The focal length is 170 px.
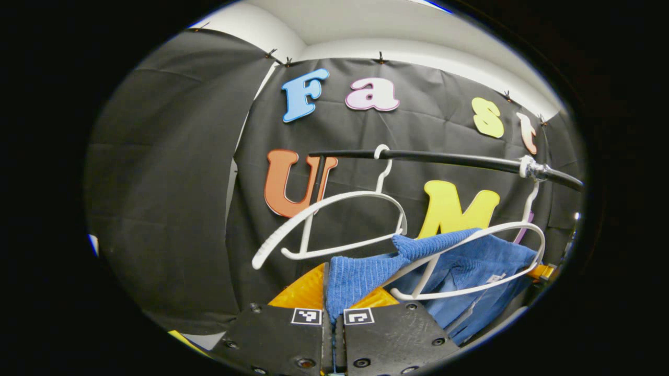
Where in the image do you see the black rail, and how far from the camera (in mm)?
[449, 158], 176 mm

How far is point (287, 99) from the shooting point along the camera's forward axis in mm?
649

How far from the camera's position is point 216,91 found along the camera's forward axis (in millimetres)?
456

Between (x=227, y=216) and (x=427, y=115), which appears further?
(x=227, y=216)

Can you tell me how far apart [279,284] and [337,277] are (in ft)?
2.364

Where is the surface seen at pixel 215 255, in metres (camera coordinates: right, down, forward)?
(-0.553, 0.339, 0.579)

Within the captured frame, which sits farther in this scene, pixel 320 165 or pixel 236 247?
pixel 236 247

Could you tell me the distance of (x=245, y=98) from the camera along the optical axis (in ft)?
1.943

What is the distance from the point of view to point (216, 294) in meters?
0.544

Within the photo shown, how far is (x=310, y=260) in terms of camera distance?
578mm

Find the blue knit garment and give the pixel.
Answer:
[460,260]

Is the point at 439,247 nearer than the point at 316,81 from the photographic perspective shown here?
Yes

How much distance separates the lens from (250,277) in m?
0.634

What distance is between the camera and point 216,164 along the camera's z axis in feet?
1.861

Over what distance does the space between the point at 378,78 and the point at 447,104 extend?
1.081 feet

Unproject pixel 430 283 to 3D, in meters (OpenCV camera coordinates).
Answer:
(0.109, 0.119, 0.139)

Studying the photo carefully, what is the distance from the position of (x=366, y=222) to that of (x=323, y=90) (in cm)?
64.5

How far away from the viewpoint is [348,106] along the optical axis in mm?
586

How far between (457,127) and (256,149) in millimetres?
843
